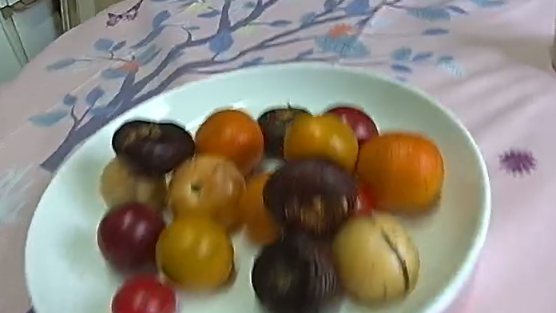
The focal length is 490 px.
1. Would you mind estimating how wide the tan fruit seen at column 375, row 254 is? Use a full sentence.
Edge to edge, the tan fruit seen at column 375, row 254 spans 3.6 cm.
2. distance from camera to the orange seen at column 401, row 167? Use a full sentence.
The orange seen at column 401, row 167 is at a depth of 23.7 cm.
